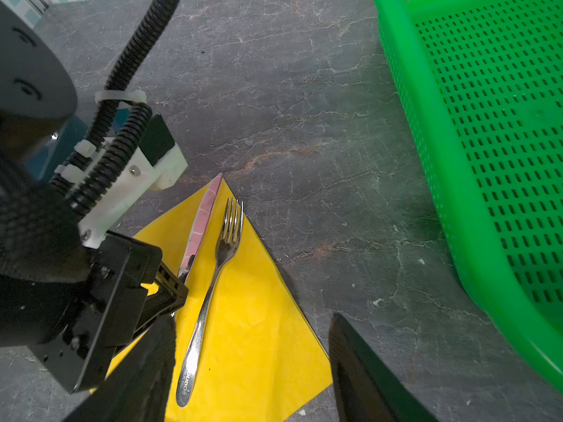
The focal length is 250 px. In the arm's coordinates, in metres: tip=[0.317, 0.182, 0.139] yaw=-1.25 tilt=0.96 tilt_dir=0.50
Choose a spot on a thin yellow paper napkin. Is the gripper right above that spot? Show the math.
Thin yellow paper napkin: at (263, 369)
Going straight down, the gripper lands at: (287, 327)
Gap right in the image ≈ -0.022 m
Gap up in the image ≈ -0.028 m
Image right, in the arm's axes = (cos(yaw), sin(yaw)) = (cos(-1.25), sin(-1.25)) = (0.315, -0.949)
Image up, in the arm's axes = (-sin(yaw), cos(yaw)) = (0.949, 0.315)
Move = gap right * image right + gap up * image up = -0.022 * (0.315, -0.949) + (-0.028) * (0.949, 0.315) = (-0.034, 0.012) m
New position = tip + move = (0.317, 0.182) + (-0.034, 0.012) = (0.283, 0.194) m
Distance to move = sqrt((-0.034)^2 + 0.012^2) = 0.036 m
Lined up (within 0.02 m)? 0.036 >= 0.02, so no
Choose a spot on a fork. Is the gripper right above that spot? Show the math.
Fork: at (231, 232)
Going straight down, the gripper lands at: (287, 327)
Gap right in the image ≈ -0.049 m
Gap up in the image ≈ 0.080 m
Image right, in the arm's axes = (cos(yaw), sin(yaw)) = (cos(-1.25), sin(-1.25)) = (0.315, -0.949)
Image up, in the arm's axes = (-sin(yaw), cos(yaw)) = (0.949, 0.315)
Move = gap right * image right + gap up * image up = -0.049 * (0.315, -0.949) + 0.080 * (0.949, 0.315) = (0.060, 0.072) m
New position = tip + move = (0.317, 0.182) + (0.060, 0.072) = (0.377, 0.254) m
Distance to move = sqrt(0.060^2 + 0.072^2) = 0.094 m
Lined up (within 0.02 m)? 0.094 >= 0.02, so no
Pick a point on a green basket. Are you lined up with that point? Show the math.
Green basket: at (497, 48)
Going straight down, the gripper lands at: (287, 327)
Gap right in the image ≈ 0.227 m
Gap up in the image ≈ 0.227 m
Image right, in the arm's axes = (cos(yaw), sin(yaw)) = (cos(-1.25), sin(-1.25)) = (0.315, -0.949)
Image up, in the arm's axes = (-sin(yaw), cos(yaw)) = (0.949, 0.315)
Move = gap right * image right + gap up * image up = 0.227 * (0.315, -0.949) + 0.227 * (0.949, 0.315) = (0.287, -0.144) m
New position = tip + move = (0.317, 0.182) + (0.287, -0.144) = (0.604, 0.038) m
Distance to move = sqrt(0.287^2 + (-0.144)^2) = 0.321 m
Lined up (within 0.02 m)? 0.321 >= 0.02, so no
